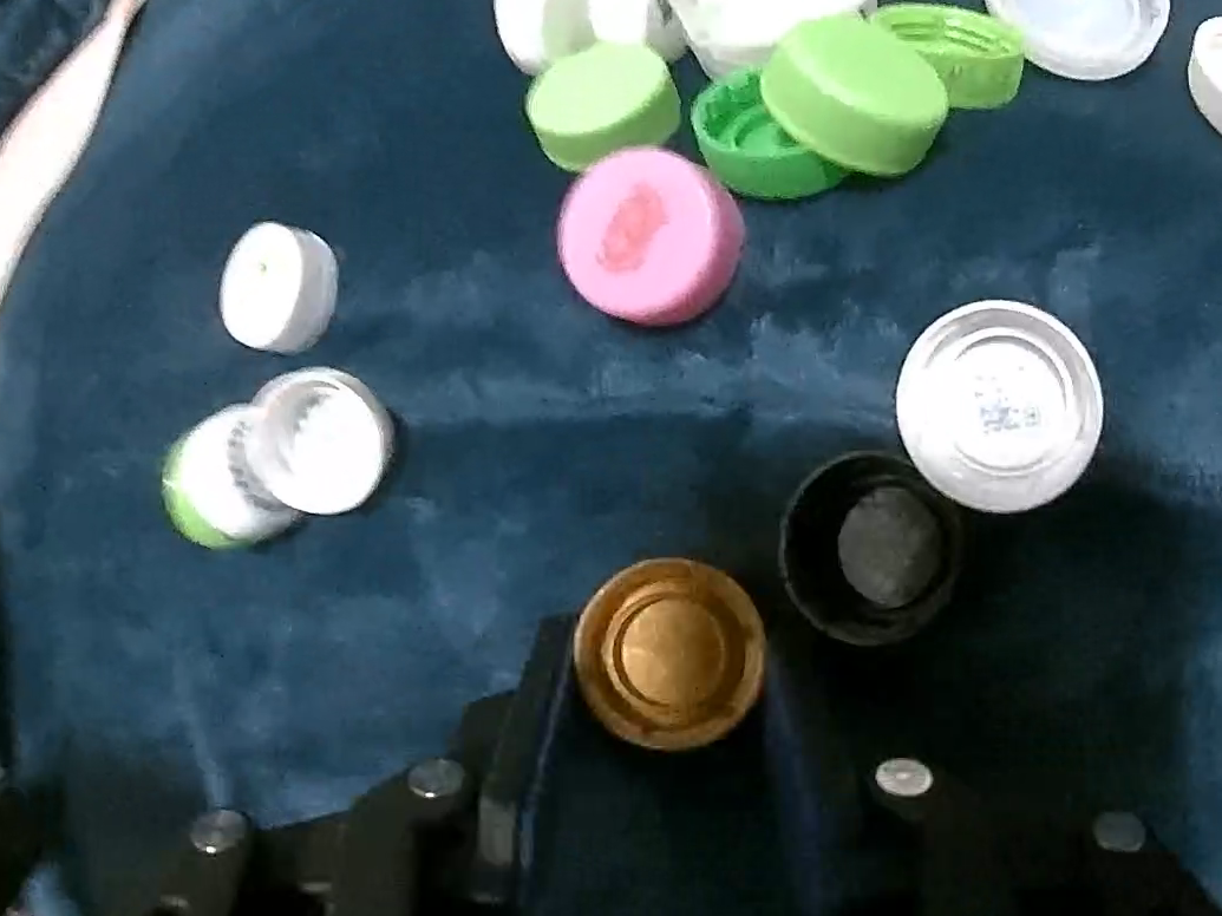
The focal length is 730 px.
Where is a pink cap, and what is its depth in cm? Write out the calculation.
Position in the image: (646, 226)
Edges: (610, 314), (687, 161)
Apparent span = √((687 − 610)² + (314 − 161)²) = 171 px
Real span ≈ 2.8 cm
Distance = focal length × real span ÷ apparent span = 730 × 2.8 ÷ 171 = 12.0 cm
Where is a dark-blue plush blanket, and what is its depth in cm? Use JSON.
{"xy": [1131, 641], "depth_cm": 9.1}
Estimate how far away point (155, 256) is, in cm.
19.8
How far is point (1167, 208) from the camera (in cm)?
9.6
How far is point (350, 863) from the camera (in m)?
0.06
